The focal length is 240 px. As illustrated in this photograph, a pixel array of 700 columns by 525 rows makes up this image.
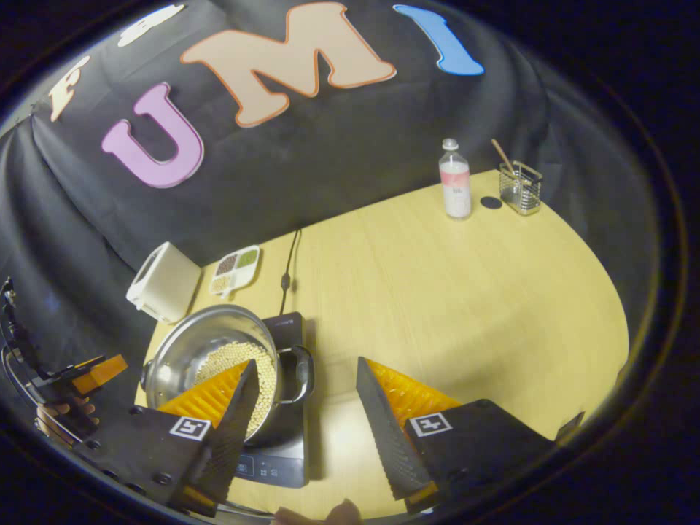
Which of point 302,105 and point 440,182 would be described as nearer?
point 302,105

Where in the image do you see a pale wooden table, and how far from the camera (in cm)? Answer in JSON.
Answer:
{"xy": [459, 292], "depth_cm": 37.2}

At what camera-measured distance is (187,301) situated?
1.633 ft

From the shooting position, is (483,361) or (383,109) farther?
(383,109)

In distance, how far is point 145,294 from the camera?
0.379 m

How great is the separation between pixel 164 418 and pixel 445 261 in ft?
1.516

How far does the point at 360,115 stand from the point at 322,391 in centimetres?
60.7

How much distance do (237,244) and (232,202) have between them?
161 mm

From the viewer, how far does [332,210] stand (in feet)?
2.039

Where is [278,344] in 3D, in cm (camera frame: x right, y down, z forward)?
(-10.4, 14.2, 32.2)

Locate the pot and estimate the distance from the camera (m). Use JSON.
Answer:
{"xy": [203, 345], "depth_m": 0.307}

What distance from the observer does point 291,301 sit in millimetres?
463

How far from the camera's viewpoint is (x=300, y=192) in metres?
0.556

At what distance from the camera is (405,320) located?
1.198 ft

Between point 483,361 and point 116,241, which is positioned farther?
point 116,241

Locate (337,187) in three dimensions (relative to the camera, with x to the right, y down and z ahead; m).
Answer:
(-0.025, -0.215, 0.569)

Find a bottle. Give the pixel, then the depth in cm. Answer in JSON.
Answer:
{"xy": [455, 179], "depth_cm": 41.0}

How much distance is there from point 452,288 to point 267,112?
528 millimetres

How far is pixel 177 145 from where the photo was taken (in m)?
0.361

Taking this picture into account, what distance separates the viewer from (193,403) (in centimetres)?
7.2
